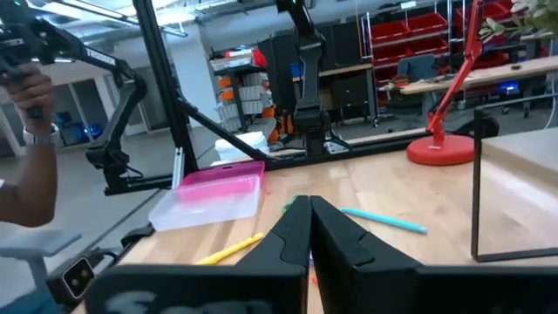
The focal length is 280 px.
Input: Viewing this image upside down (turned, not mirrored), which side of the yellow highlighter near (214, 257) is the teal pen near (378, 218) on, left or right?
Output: left
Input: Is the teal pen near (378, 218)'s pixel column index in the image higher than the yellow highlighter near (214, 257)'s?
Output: yes
